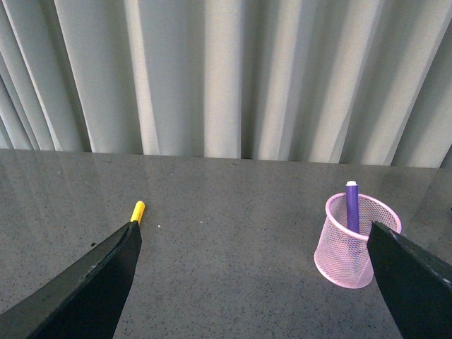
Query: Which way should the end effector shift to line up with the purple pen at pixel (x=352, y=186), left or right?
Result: Right
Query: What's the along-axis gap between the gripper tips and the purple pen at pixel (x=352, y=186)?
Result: About 0.233 m
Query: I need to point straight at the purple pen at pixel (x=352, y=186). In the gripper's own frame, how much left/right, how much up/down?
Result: Right 0.157 m / down 0.130 m
